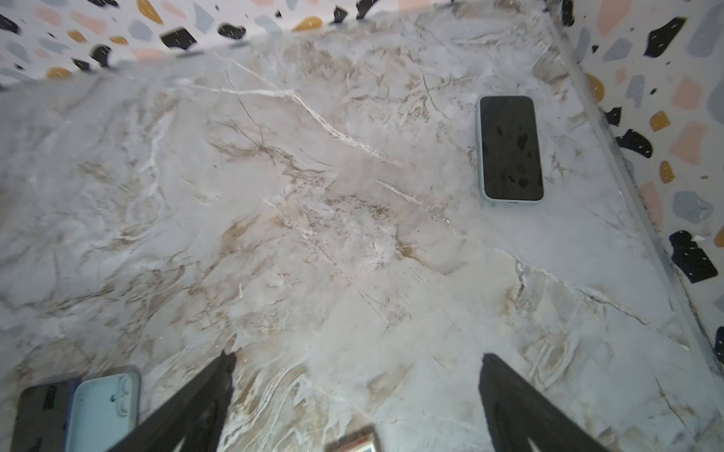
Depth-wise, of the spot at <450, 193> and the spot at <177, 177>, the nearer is the spot at <450, 193>.
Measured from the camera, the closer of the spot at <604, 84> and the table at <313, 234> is the table at <313, 234>.
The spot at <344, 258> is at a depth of 0.32 m.
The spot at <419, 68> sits 0.40 m from the camera.
